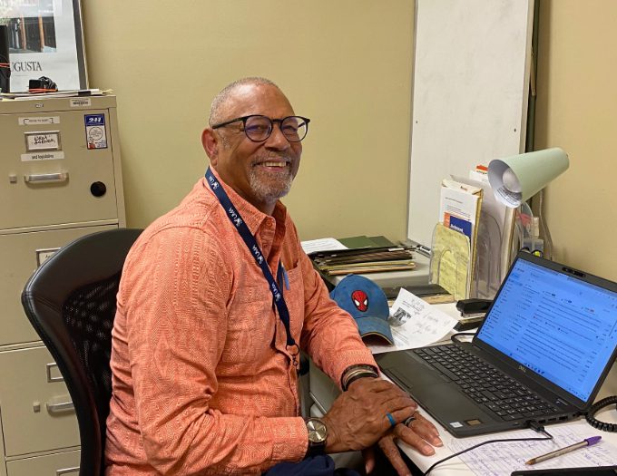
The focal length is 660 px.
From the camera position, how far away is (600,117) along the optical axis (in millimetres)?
1768

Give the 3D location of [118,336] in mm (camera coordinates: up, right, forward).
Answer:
(-189, -364, 1262)

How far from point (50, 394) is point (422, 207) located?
5.07 ft

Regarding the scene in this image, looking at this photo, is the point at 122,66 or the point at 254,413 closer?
the point at 254,413

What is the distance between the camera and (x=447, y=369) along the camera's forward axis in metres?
1.45

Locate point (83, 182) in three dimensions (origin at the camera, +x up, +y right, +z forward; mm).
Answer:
(180, -734, 2146)

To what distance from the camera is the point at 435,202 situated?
8.30 feet

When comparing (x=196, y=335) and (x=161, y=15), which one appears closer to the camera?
(x=196, y=335)

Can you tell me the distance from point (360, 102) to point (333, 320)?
1.31m

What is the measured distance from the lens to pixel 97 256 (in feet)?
4.60

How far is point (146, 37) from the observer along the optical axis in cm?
243

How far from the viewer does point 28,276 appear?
2.13 meters

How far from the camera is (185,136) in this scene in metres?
2.53

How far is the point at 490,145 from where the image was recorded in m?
2.10

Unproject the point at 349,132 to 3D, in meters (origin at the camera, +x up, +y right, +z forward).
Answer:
(0.43, 0.17, 2.69)

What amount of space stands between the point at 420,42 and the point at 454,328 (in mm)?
1363

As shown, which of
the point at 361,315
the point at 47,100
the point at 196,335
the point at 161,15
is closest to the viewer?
the point at 196,335

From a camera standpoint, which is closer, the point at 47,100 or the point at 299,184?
the point at 47,100

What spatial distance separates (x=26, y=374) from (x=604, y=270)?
182cm

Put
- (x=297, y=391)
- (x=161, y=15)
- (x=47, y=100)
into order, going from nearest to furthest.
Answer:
(x=297, y=391) < (x=47, y=100) < (x=161, y=15)

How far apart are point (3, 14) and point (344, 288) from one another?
1.56 meters

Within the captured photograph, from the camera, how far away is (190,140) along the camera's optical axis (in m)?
2.54

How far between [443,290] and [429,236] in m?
0.62
